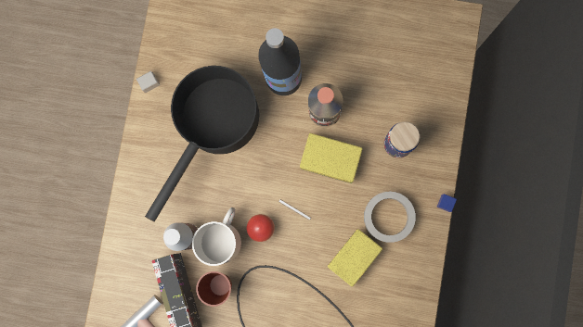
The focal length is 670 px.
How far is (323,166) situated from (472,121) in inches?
20.26

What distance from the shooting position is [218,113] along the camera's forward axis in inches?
55.47

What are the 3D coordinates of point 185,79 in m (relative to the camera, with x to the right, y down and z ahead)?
(-0.212, -0.168, 1.329)

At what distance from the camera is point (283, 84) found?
1307 millimetres

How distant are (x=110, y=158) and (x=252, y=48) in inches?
40.54

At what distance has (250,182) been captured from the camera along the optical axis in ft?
4.577

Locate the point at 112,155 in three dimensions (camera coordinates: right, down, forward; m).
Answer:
(-0.609, -0.029, 2.278)

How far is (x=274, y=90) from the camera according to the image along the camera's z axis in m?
1.379

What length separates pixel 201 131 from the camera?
55.38 inches

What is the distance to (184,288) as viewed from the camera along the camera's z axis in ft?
4.311

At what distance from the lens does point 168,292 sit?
1.283 metres

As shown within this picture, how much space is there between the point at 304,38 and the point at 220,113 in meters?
0.240

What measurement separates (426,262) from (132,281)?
61.0cm

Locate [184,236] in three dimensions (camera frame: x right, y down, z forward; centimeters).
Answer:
(-20.3, 13.9, 126.1)

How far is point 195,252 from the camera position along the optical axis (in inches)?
50.89

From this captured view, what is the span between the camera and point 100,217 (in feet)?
7.406

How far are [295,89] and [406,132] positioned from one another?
260 mm

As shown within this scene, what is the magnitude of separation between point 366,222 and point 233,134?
33.3 centimetres
